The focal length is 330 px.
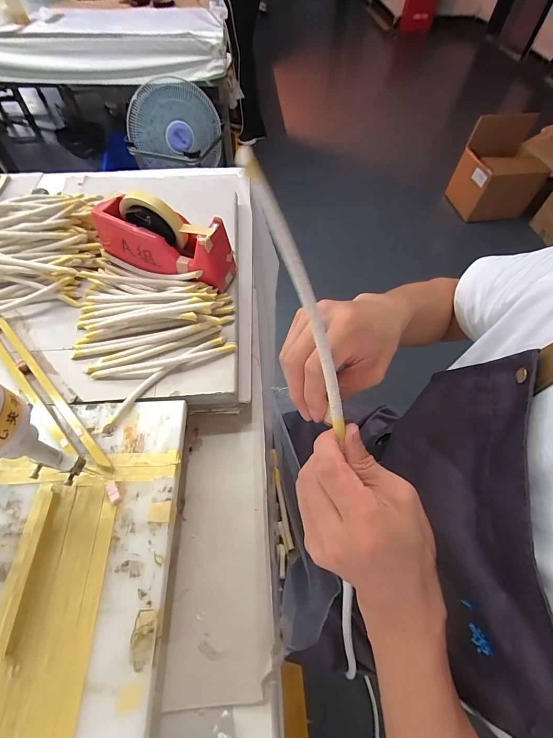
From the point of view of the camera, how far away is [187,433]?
45.6cm

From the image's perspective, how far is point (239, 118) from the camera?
6.397 feet

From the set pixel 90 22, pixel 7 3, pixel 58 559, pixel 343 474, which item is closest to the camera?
pixel 343 474

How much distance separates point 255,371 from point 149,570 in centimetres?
27.9

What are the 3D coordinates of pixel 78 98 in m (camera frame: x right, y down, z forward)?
(-1.291, -1.756, 2.044)

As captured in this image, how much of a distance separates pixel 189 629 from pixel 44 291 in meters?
0.474

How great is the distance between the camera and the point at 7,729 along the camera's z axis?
0.269 m

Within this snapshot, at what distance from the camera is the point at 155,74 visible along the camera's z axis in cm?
134.4

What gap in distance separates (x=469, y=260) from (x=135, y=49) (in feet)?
6.352

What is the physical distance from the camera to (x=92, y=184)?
67.7 centimetres

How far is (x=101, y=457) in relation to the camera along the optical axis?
36.9 centimetres

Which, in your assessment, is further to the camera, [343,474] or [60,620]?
[60,620]

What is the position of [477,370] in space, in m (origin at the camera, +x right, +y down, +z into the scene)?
(0.185, 0.000, 0.303)

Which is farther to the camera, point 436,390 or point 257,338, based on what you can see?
point 257,338

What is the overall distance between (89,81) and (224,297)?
1.566 m

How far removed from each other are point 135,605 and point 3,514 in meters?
0.172

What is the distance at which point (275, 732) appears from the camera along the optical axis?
0.314 m

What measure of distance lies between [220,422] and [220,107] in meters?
1.744

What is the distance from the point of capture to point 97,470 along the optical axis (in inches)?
14.51

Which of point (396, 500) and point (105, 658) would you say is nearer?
point (396, 500)

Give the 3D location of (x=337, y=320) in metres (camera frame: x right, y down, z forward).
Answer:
(0.045, -0.036, 0.242)

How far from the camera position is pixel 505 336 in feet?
0.958

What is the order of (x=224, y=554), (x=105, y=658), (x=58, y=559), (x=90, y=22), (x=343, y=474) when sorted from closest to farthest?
(x=343, y=474) < (x=105, y=658) < (x=58, y=559) < (x=224, y=554) < (x=90, y=22)
